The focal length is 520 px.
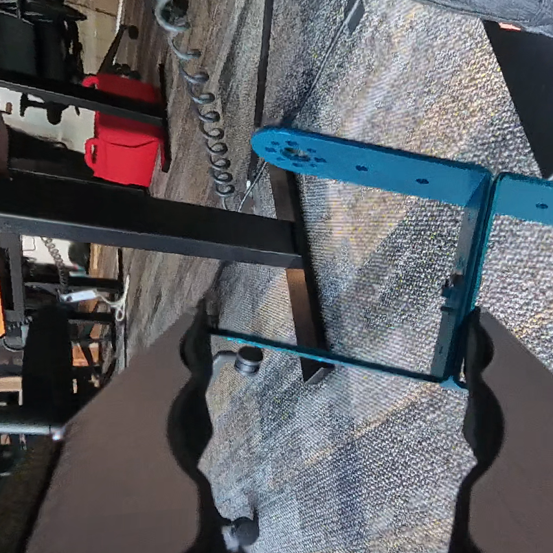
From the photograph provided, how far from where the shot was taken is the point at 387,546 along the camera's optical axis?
668 millimetres

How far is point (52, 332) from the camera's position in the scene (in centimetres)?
123.1

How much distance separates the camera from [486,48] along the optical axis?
62.7 centimetres

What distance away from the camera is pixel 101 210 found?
0.91 meters

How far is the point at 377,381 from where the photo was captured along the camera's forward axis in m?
0.75

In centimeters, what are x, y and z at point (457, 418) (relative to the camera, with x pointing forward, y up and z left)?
(57.8, -17.4, -21.9)

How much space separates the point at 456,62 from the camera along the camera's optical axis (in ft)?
2.21

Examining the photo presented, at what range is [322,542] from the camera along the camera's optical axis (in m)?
0.85

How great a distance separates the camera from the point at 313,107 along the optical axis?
1067 millimetres

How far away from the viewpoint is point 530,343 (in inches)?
19.48
